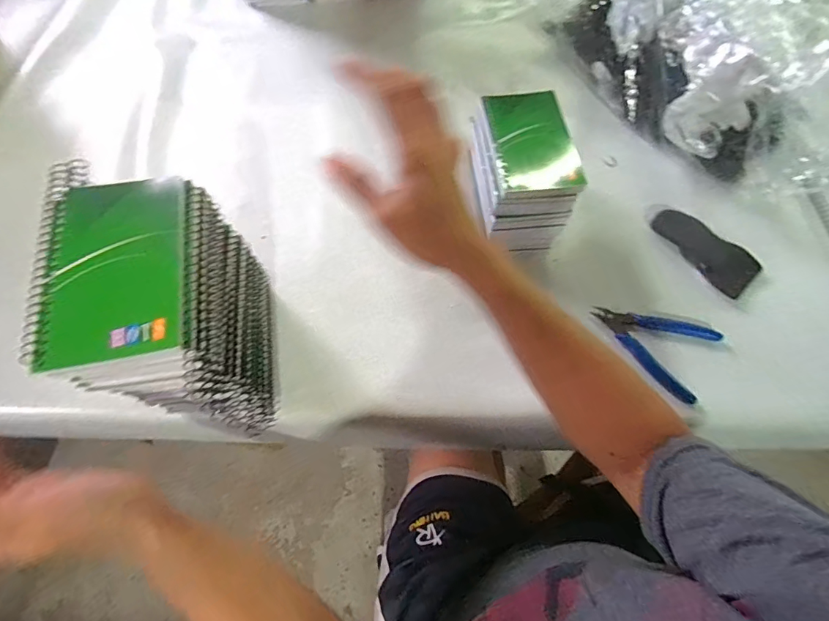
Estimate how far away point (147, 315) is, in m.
0.324
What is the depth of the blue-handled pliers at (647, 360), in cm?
46.3
